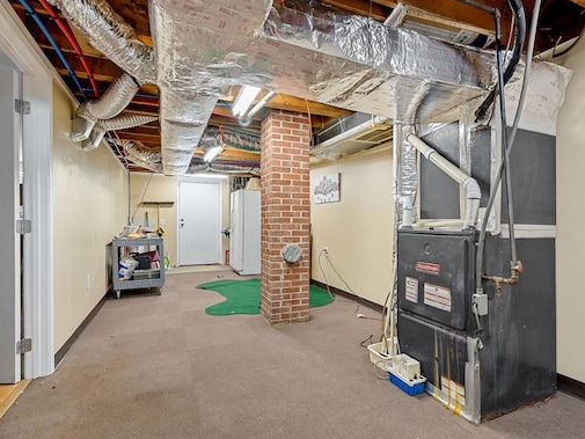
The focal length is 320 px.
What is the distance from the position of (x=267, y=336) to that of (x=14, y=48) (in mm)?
2831

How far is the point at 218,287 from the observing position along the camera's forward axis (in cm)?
535

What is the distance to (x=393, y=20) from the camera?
1878 mm

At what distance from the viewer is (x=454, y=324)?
193 centimetres

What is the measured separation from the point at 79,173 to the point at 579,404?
14.6 feet

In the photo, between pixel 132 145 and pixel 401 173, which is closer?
pixel 401 173

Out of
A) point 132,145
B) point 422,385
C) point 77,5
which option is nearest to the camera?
point 77,5

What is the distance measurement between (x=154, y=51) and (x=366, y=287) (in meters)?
3.60

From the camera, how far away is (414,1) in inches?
74.9

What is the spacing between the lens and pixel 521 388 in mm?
1984

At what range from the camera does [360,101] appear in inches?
80.6

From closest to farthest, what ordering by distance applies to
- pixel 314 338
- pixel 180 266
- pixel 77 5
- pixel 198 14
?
pixel 198 14
pixel 77 5
pixel 314 338
pixel 180 266

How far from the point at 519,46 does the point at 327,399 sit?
7.54ft

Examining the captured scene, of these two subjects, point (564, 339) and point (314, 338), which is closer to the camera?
point (564, 339)

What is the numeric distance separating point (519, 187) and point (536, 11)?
3.32 ft

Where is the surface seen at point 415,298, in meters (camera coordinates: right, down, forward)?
(0.87, 0.55, 2.24)

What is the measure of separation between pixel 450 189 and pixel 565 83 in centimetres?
103

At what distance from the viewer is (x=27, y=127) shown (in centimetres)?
241

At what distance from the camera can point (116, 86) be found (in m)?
2.45

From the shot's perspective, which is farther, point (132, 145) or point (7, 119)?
point (132, 145)

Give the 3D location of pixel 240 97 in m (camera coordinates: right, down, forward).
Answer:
(-0.43, -1.03, 2.76)

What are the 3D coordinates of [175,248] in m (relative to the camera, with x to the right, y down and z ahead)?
(-2.64, 0.66, 7.52)

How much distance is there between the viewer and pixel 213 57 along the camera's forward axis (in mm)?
1606
